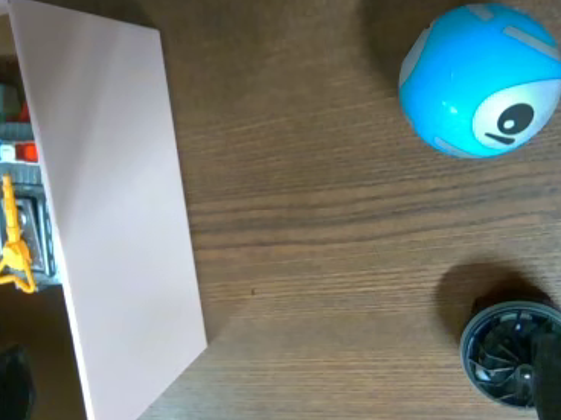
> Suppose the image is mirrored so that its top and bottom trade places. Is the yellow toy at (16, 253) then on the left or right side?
left
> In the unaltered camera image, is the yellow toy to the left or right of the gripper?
left
